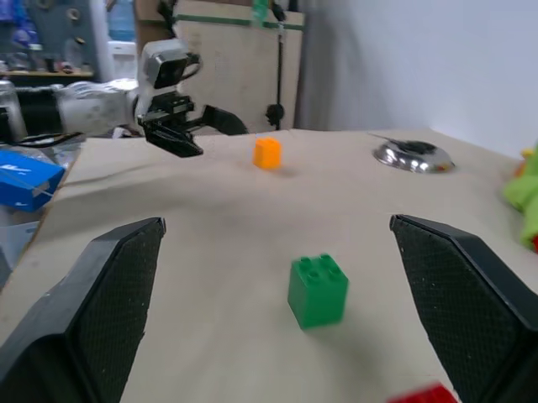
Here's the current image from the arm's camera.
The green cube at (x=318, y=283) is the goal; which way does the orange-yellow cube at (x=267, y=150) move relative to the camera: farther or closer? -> closer
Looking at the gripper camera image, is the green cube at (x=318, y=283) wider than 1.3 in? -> yes
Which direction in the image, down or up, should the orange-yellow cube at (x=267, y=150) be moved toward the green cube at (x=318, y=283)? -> down
